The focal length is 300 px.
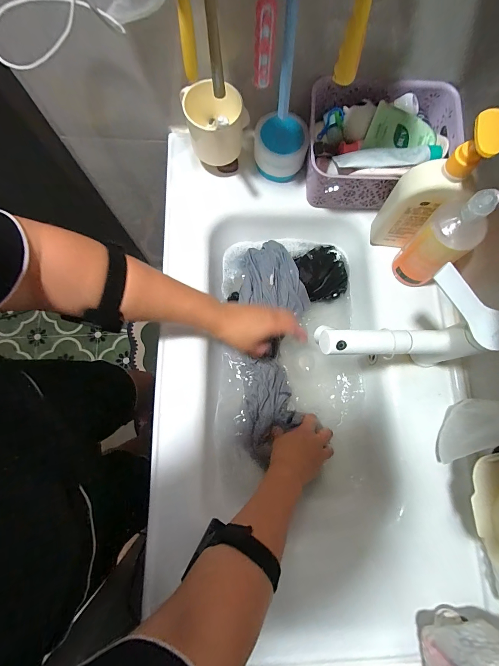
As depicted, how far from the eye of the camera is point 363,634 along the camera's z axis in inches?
15.70

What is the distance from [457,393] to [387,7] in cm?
62.3

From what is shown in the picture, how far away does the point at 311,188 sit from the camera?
19.41 inches

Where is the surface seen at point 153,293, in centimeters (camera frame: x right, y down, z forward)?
(-10.9, -4.6, 35.1)

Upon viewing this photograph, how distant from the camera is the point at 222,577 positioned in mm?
287

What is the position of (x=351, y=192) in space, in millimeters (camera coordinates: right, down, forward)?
(167, -229, 477)

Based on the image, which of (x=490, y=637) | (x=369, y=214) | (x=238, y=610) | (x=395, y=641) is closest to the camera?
(x=238, y=610)

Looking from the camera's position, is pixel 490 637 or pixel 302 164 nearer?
pixel 490 637

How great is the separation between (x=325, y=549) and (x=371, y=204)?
0.548 meters

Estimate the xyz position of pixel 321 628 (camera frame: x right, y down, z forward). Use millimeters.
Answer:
(97, 396, 404)

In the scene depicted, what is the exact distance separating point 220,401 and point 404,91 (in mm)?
584

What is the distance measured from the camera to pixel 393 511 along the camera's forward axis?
441 mm

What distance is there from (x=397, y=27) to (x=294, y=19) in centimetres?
35.2

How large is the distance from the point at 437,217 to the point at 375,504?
0.424 meters

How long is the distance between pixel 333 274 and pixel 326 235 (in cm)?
7.7

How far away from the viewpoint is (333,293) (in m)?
0.586

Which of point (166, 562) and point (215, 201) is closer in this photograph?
point (166, 562)

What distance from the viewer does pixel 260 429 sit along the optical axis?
51.2cm

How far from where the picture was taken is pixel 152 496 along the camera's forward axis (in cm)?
42.6

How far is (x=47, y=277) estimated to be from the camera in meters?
0.285

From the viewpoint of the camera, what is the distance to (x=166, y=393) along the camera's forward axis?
466 mm

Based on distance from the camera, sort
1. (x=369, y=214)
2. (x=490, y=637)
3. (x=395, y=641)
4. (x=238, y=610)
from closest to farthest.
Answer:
(x=238, y=610) < (x=490, y=637) < (x=395, y=641) < (x=369, y=214)

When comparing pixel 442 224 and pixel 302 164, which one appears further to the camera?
pixel 302 164
